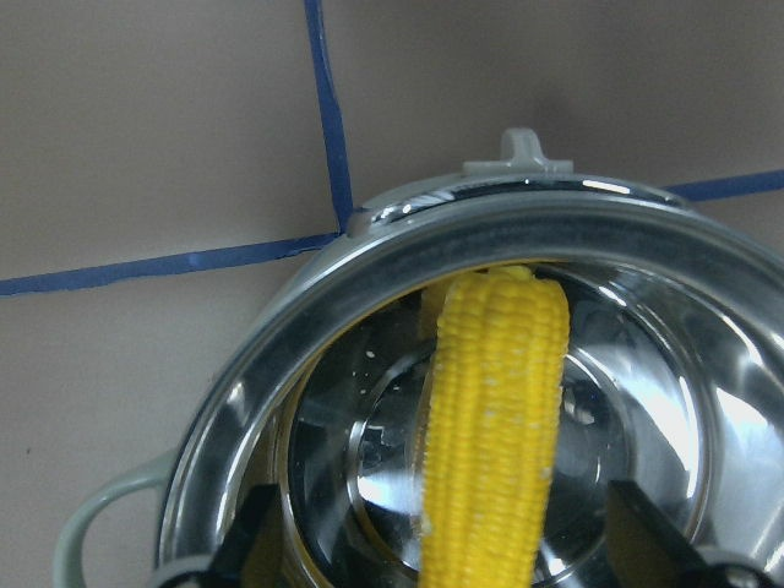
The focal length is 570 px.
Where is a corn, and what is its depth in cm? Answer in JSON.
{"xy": [502, 343], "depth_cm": 18.2}
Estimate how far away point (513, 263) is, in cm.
18.0
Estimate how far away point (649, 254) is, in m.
0.160
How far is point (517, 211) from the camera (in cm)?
15.7
